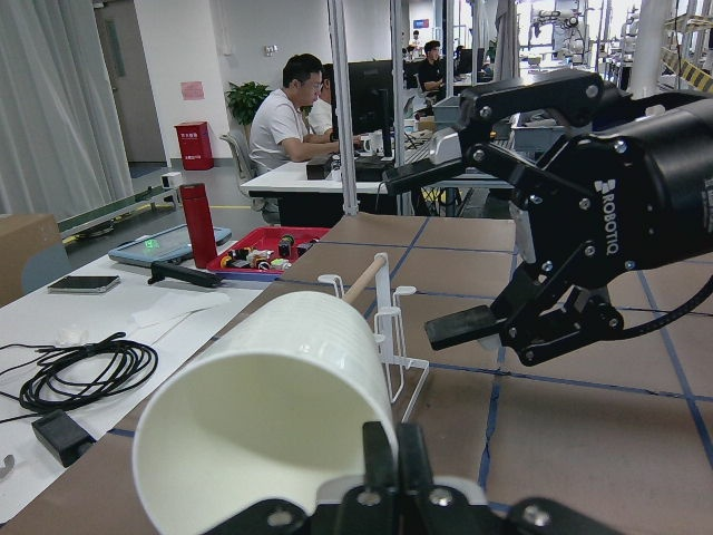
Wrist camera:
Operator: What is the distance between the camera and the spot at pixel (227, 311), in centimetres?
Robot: 114.1 centimetres.
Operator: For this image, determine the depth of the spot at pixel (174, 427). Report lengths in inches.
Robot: 6.6 inches.
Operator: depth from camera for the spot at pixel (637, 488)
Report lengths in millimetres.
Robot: 541 millimetres.
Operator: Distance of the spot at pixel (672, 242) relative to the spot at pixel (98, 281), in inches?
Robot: 53.0 inches.
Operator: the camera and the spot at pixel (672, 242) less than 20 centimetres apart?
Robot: No.
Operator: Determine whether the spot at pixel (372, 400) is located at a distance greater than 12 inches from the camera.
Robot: No.
